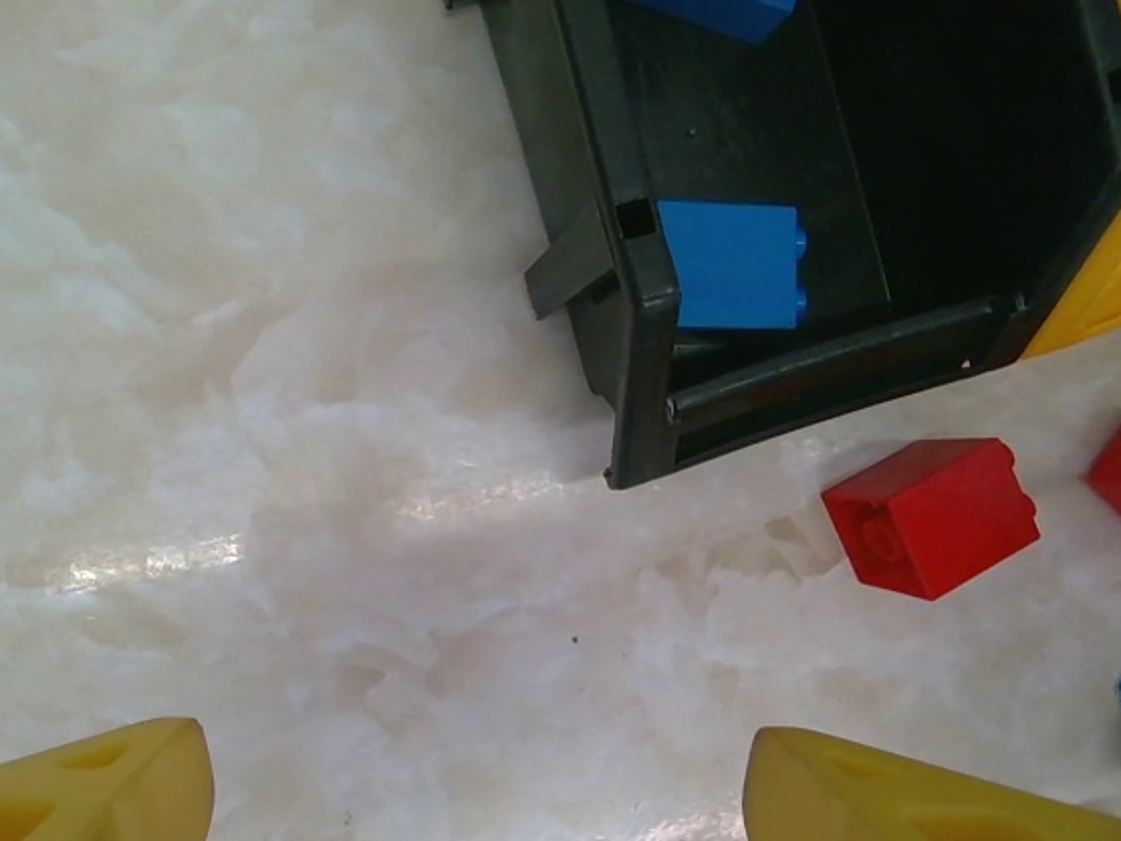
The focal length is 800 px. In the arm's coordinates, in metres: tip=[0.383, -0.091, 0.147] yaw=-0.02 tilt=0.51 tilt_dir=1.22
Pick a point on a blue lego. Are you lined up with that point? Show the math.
Blue lego: pixel (734, 255)
Spot straight below the gripper: (393, 605)
Gap right in the picture ≈ 0.082 m
Gap up in the picture ≈ 0.093 m
Picture right, in the arm's axes = (cos(yaw), sin(yaw)) = (cos(-0.02), sin(-0.02)) = (1.000, -0.020)
Picture up, in the arm's axes = (-sin(yaw), cos(yaw)) = (0.020, 1.000)
Move = gap right × picture right + gap up × picture up = 0.082 × (1.000, -0.020) + 0.093 × (0.020, 1.000) = (0.084, 0.091) m
Goal = tip + move = (0.383, -0.091) + (0.084, 0.091) = (0.467, 0.000) m
Length of the move = √(0.084² + 0.091²) = 0.124 m
Lined up (within 0.02 m)? 0.124 ≥ 0.02, so no
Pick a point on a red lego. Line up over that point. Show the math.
Red lego: pixel (932, 517)
Spot straight below the gripper: (393, 605)
Gap right in the picture ≈ 0.143 m
Gap up in the picture ≈ 0.027 m
Picture right, in the arm's axes = (cos(yaw), sin(yaw)) = (cos(-0.02), sin(-0.02)) = (1.000, -0.020)
Picture up, in the arm's axes = (-sin(yaw), cos(yaw)) = (0.020, 1.000)
Move = gap right × picture right + gap up × picture up = 0.143 × (1.000, -0.020) + 0.027 × (0.020, 1.000) = (0.144, 0.024) m
Goal = tip + move = (0.383, -0.091) + (0.144, 0.024) = (0.527, -0.067) m
Length of the move = √(0.144² + 0.024²) = 0.146 m
Lined up already (within 0.02 m)? 0.146 ≥ 0.02, so no
